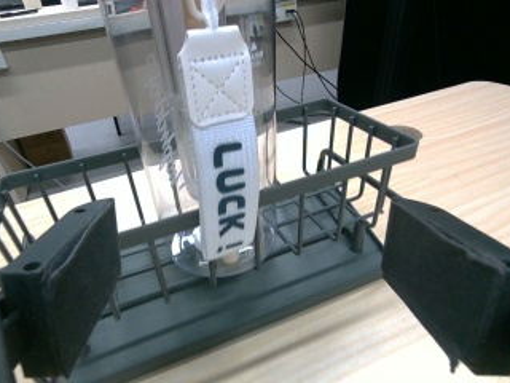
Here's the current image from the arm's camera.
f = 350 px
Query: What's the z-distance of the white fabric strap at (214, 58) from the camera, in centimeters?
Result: 11.7 cm
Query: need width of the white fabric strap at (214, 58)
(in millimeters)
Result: 24 mm
